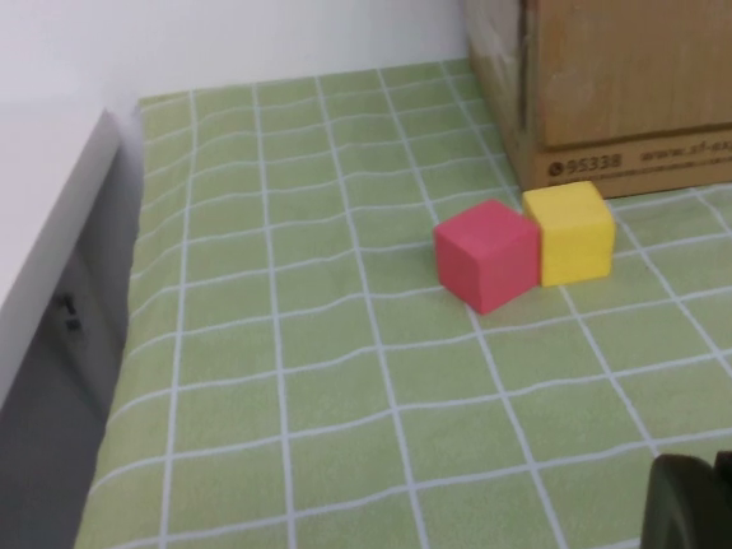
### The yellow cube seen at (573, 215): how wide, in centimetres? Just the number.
3.8

